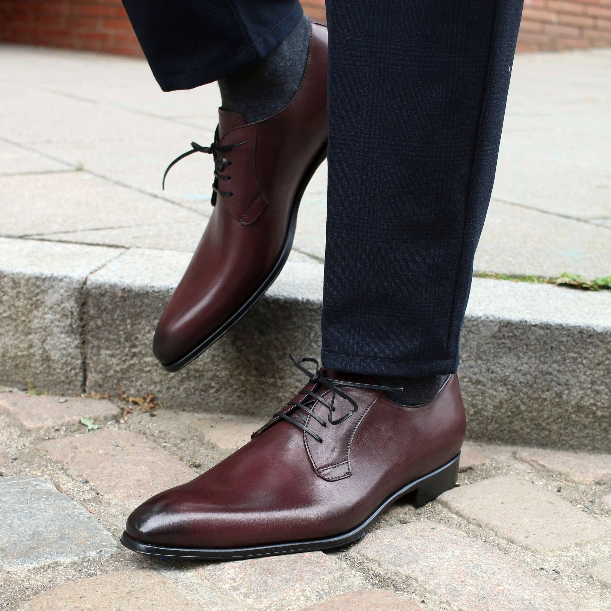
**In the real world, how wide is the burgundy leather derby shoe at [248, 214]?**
0.124 m

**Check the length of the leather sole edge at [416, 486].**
0.252 m

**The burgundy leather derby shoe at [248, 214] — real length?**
0.331 m

